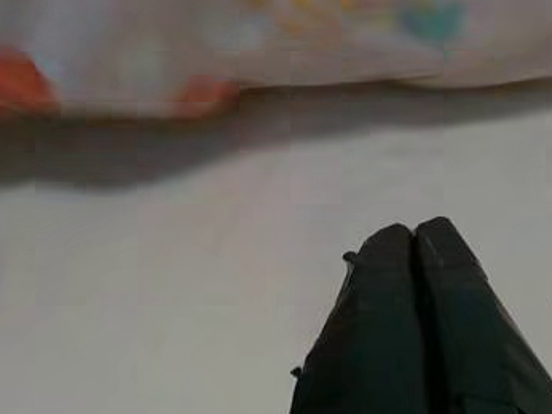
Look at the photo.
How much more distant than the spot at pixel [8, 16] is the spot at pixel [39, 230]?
Roughly 8.9 cm.
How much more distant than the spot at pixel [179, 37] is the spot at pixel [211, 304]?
Roughly 3.4 cm.
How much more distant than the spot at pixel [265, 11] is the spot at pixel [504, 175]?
Roughly 4.0 cm.
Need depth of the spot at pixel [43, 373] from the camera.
Roughly 25.8 cm.
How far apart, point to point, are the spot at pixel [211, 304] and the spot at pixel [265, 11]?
Roughly 11.2 cm.
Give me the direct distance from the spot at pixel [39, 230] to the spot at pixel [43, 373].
Roughly 6.8 cm.
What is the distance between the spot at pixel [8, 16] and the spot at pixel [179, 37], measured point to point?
Roughly 5.2 cm.
